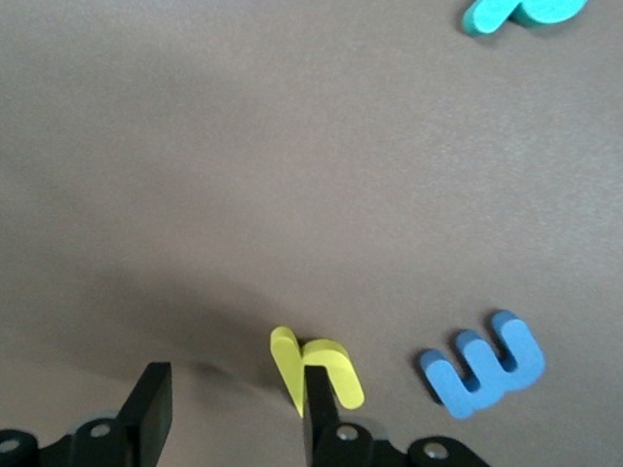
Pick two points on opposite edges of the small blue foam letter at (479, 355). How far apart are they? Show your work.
Actual size: about 2.4 cm
Endpoints: (466, 332), (501, 396)
Size in pixels = sqrt((501 - 466)^2 + (396 - 332)^2) = 73 px
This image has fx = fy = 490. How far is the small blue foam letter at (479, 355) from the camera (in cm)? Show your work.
Distance from the camera = focal length * actual size / size in pixels = 490 * 2.4 / 73 = 16.1 cm
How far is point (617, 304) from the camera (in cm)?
16.3
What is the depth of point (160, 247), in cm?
16.6
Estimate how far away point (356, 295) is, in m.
0.166
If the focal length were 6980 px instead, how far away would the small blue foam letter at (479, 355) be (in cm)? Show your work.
Distance from the camera = focal length * actual size / size in pixels = 6980 * 2.4 / 73 = 229.5 cm
